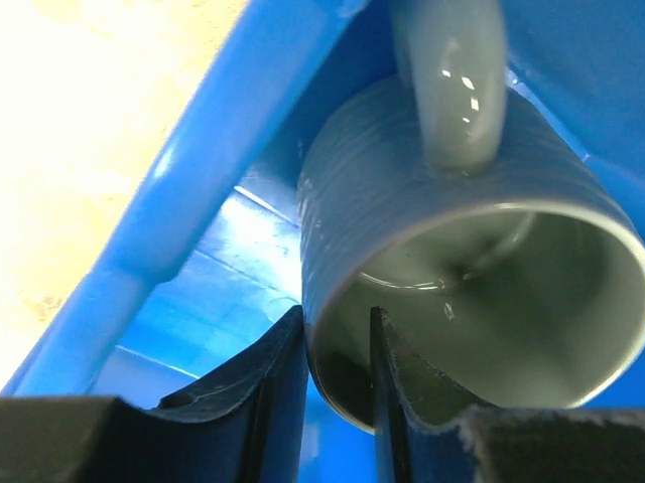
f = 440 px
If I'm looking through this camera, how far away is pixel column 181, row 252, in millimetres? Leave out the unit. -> 66
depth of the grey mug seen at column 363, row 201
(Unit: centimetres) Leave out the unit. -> 11.4
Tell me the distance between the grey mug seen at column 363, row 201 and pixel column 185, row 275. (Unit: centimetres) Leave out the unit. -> 11.3
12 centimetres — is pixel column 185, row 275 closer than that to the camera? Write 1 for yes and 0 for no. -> 0
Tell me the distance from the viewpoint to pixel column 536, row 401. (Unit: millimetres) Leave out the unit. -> 141
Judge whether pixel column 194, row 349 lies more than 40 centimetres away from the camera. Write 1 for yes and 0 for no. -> 0
